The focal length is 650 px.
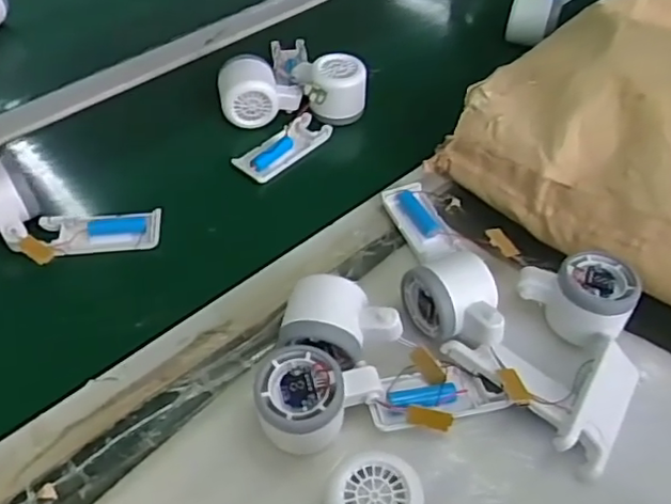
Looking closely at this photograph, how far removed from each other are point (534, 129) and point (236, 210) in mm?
283

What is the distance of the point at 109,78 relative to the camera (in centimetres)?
72.7

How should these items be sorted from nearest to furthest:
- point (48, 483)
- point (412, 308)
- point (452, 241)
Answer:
point (48, 483)
point (412, 308)
point (452, 241)

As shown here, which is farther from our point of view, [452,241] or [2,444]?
[452,241]

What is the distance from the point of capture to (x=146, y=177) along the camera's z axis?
2.198 ft

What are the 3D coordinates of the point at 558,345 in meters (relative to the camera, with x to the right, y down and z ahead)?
(0.172, 0.072, 0.505)

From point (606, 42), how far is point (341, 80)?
0.823ft

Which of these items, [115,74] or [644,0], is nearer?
[644,0]

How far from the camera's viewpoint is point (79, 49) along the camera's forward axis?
81.4cm

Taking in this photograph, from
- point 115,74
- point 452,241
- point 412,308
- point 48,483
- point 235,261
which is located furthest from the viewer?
point 115,74

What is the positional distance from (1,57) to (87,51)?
97mm

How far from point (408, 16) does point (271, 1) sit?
0.18 meters

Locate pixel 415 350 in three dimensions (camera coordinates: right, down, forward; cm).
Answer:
(5.7, 7.1, 46.7)

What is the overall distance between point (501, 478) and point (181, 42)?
1.956 ft

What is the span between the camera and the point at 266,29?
0.78 meters

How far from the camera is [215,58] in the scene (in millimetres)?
738

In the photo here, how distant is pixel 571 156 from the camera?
0.54 metres

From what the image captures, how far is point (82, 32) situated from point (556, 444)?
739 millimetres

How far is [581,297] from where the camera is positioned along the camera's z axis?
0.48 meters

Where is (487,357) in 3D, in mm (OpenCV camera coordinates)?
(110, 76, 472)

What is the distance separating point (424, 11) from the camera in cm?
83.2

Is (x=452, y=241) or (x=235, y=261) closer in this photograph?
(x=452, y=241)

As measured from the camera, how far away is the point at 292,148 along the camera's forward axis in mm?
648
